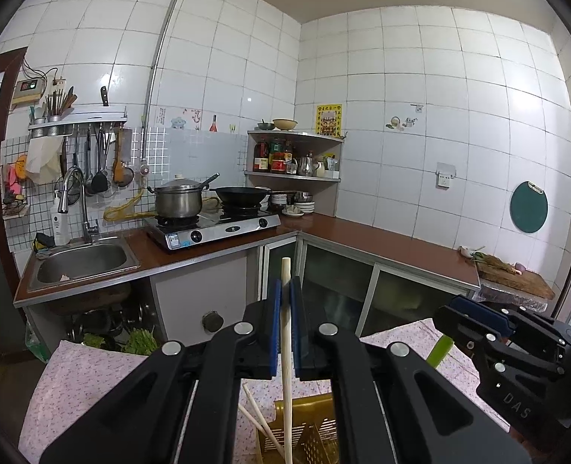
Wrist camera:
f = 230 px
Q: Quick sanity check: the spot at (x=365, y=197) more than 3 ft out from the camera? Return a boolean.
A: True
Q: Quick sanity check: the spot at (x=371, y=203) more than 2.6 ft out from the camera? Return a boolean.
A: True
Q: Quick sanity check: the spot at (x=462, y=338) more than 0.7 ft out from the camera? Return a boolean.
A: False
